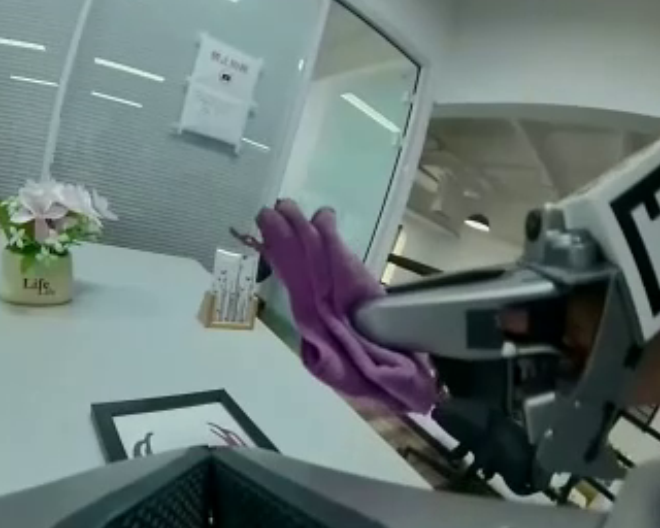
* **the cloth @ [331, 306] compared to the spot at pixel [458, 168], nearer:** the cloth @ [331, 306]
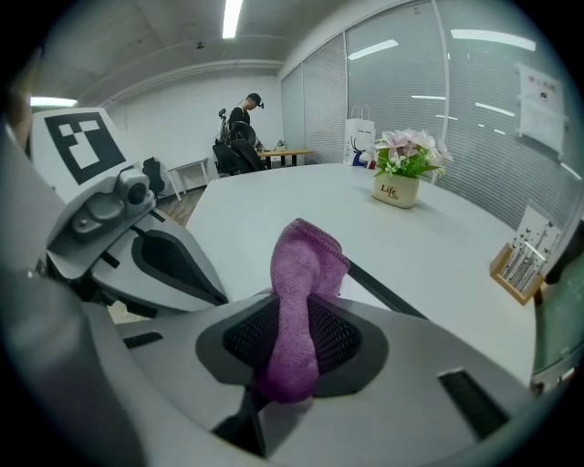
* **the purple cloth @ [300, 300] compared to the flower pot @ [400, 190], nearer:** the purple cloth
